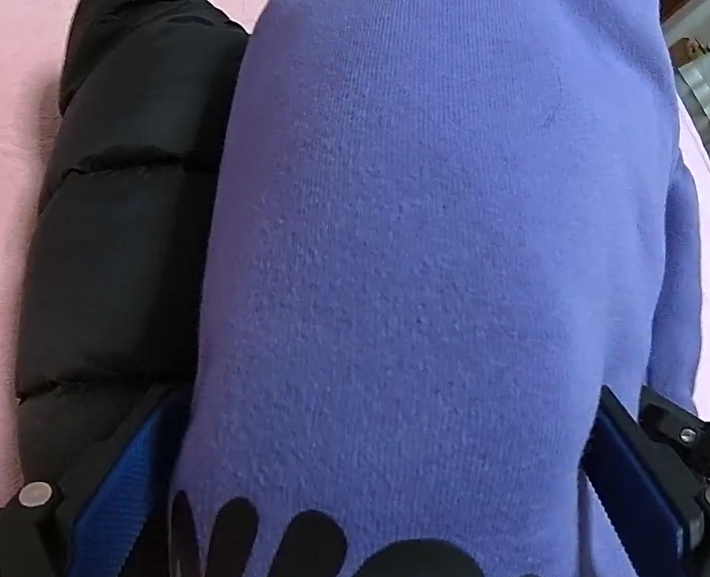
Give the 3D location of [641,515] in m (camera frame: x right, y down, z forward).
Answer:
(0.054, 0.044, 0.073)

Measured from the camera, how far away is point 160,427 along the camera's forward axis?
0.099m

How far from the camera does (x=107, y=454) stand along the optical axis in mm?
84

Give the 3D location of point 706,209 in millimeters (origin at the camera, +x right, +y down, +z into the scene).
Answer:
(576, -121, 637)

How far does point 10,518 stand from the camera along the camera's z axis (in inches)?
2.44

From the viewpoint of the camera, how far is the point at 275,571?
75 mm

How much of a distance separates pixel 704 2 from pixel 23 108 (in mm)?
3023

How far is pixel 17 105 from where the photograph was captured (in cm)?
20.6

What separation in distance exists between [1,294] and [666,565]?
24.6cm

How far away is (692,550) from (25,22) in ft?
1.232

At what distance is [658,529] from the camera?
0.221ft

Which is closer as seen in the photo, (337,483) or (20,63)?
(337,483)

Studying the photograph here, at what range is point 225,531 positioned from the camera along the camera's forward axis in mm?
80

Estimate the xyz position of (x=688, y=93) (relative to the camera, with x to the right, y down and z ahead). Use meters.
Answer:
(1.276, -0.730, 1.429)

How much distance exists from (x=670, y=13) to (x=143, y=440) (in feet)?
10.155

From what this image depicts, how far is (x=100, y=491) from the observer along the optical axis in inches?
2.96

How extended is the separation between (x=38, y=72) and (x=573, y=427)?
0.303 meters

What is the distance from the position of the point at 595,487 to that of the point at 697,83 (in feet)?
6.503

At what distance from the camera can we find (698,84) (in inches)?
54.71
